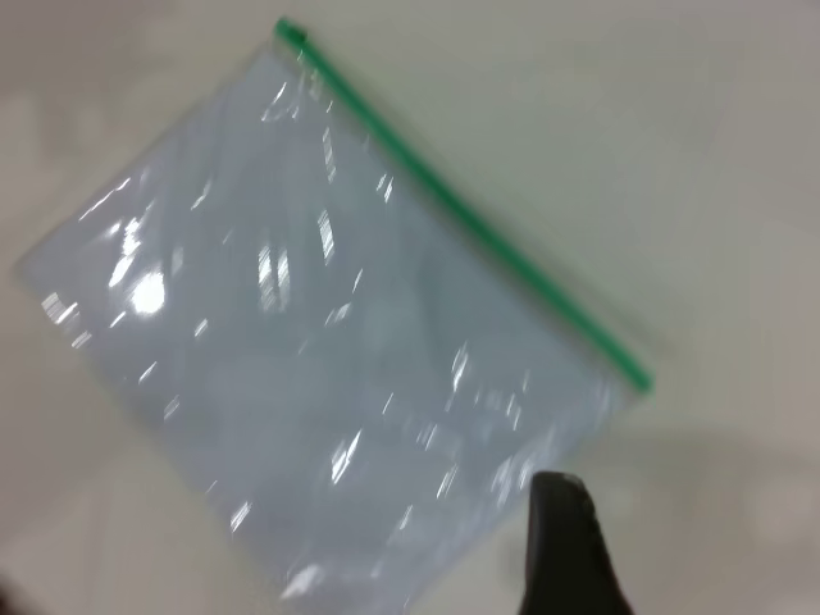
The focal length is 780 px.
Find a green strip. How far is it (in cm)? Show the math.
Location: (286, 31)
Edge pixels: (277, 24), (648, 390)
Apparent size = √((648 − 277)² + (390 − 24)²) = 521 px
True size ≈ 32.4 cm
Distance = focal length × true size ÷ apparent size = 780 × 32.4 ÷ 521 = 48.5 cm
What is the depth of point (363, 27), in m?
0.488
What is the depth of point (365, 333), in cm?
46.3
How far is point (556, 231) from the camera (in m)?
0.449
